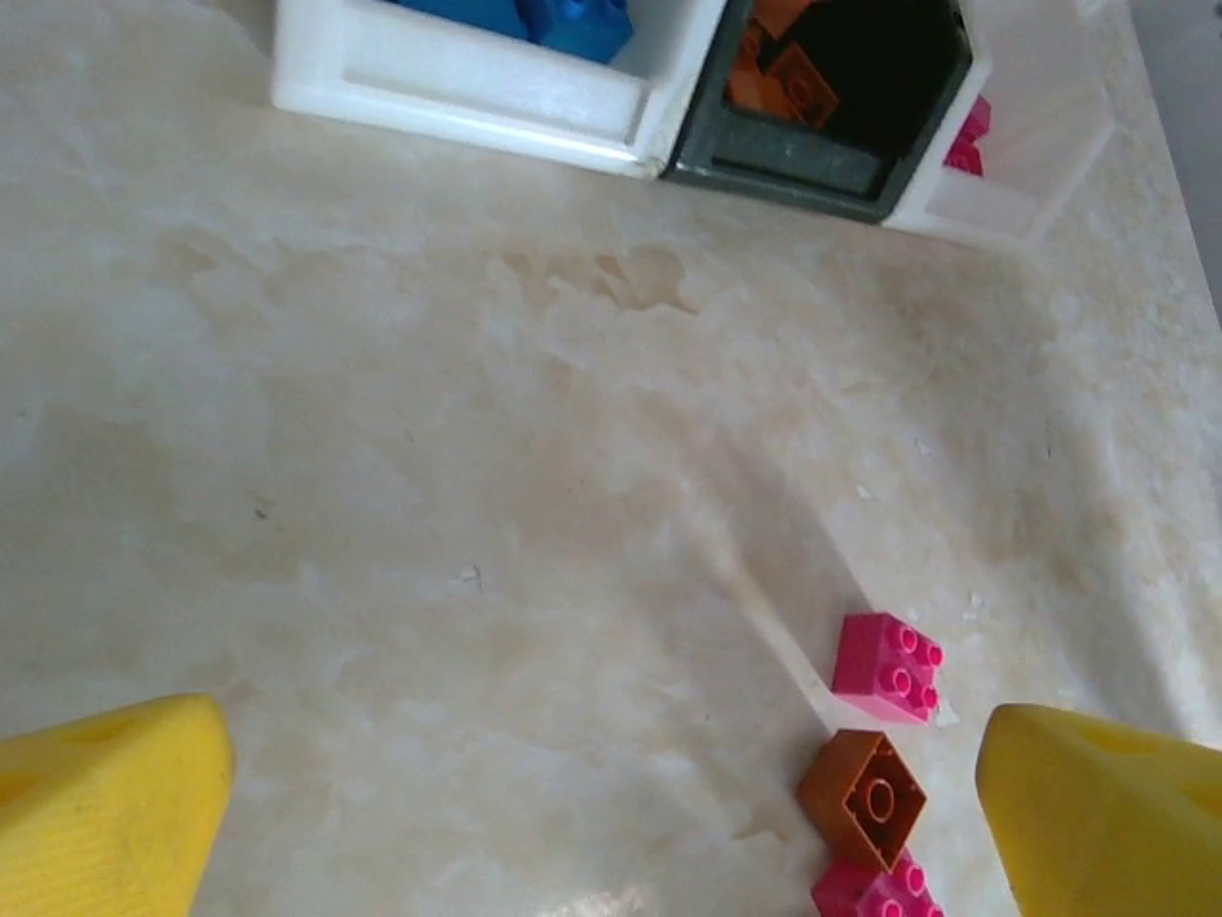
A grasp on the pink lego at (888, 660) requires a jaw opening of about 36 mm.
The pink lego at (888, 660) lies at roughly 268 mm from the camera.
